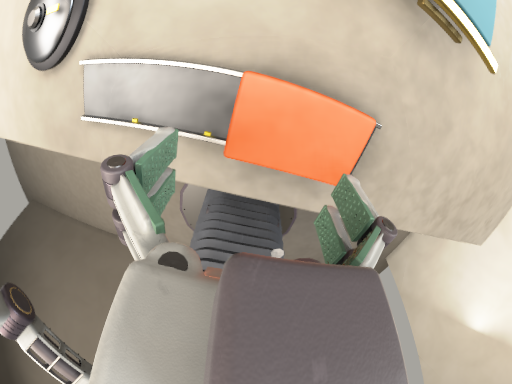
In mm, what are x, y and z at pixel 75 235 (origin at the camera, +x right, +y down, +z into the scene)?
(-1749, 422, 1330)

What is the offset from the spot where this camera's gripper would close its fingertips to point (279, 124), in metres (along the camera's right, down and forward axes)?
(0.019, -0.046, 0.013)

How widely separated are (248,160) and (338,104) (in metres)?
0.09

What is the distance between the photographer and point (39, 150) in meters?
0.96

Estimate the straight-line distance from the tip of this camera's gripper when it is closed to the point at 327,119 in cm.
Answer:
7.7

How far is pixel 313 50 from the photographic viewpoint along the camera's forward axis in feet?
0.44

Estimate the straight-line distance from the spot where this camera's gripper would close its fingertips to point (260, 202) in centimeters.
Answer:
59.7

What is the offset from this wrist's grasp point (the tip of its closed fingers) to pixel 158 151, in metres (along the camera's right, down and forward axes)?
(-0.050, -0.014, -0.044)

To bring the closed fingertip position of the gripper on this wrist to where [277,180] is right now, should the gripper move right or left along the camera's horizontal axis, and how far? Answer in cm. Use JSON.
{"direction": "right", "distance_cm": 2.4}

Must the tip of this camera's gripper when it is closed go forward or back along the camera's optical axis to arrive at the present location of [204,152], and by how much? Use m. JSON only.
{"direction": "forward", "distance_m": 0.062}

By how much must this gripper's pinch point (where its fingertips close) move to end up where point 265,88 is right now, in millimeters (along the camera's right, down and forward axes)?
(7, -69, -4)

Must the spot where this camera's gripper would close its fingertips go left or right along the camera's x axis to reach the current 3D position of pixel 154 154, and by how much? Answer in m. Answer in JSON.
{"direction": "left", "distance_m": 0.050}

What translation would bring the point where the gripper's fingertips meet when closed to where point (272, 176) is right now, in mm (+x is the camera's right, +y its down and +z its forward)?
(18, -10, 78)

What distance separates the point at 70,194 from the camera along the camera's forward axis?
4.114ft

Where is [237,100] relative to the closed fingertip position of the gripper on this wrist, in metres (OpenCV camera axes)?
(-0.014, -0.062, 0.003)

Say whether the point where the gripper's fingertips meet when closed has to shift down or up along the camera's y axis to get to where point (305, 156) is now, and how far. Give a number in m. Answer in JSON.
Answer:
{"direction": "up", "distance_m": 0.023}

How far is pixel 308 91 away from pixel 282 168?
0.230 feet

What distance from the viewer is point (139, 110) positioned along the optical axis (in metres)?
0.16

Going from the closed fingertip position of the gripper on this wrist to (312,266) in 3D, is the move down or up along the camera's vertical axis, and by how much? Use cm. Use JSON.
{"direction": "down", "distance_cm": 2.0}

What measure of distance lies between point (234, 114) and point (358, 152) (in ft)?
0.37
